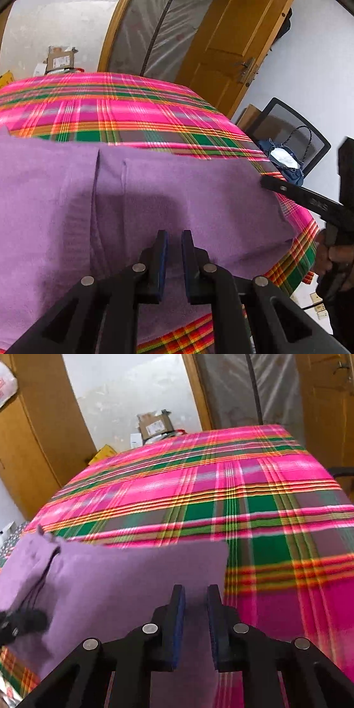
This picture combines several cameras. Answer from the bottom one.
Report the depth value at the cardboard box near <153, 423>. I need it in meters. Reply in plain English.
Measured from the camera, the cardboard box near <153, 423> is 1.245 meters away.
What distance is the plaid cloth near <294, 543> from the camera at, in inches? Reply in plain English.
The camera is separated from the plaid cloth near <294, 543> by 6.5 inches.
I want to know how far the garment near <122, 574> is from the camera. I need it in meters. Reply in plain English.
The distance from the camera to the garment near <122, 574> is 0.172 meters.
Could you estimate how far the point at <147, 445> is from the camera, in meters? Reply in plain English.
Along the camera's viewing axis, the point at <147, 445> is 0.661 meters out.
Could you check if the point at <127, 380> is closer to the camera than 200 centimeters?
yes
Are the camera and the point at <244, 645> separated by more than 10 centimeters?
no
